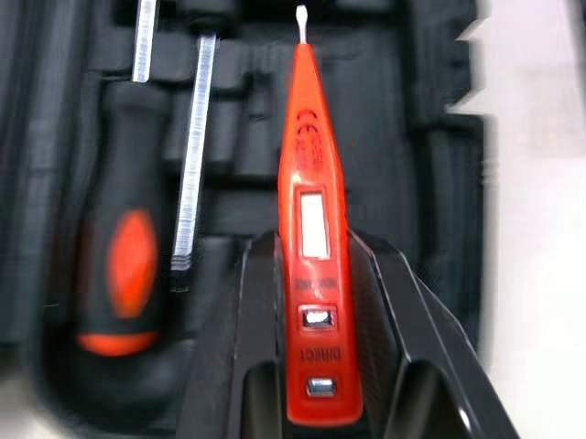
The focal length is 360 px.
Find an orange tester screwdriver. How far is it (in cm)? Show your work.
Pixel: (311, 230)
Opposite edges: (279, 218), (344, 215)
Span in pixels = √((344 − 279)² + (218 − 215)²) = 65 px
Actual span ≈ 1.7 cm
Depth = focal length × actual span / span in pixels = 360 × 1.7 / 65 = 9.4 cm
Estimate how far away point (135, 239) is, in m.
0.121
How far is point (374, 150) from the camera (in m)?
0.142
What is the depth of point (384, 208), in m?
0.141
